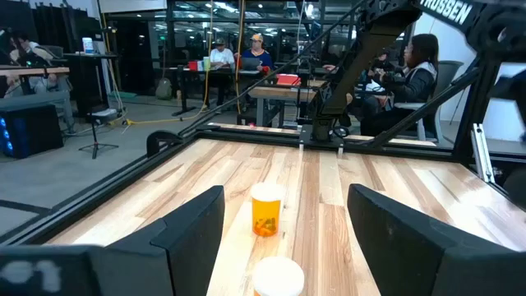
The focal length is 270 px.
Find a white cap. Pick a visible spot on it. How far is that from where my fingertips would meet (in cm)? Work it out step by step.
Where the fingertips would meet: pixel (289, 197), depth ~ 11.0 cm
White cap: pixel (278, 276), depth ~ 23.0 cm
Ahead = object depth - fingertip depth = 23.0 - 11.0 = 12.0 cm
Right of the fingertips ~ 0.1 cm
Down from the fingertips ~ 9.0 cm
Distance = sqrt(ahead**2 + right**2 + down**2) = sqrt(12.0**2 + 0.1**2 + 9.0**2) = 15.0 cm
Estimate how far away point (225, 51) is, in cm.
376.2
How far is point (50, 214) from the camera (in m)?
0.384
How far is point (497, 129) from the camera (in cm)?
322.9
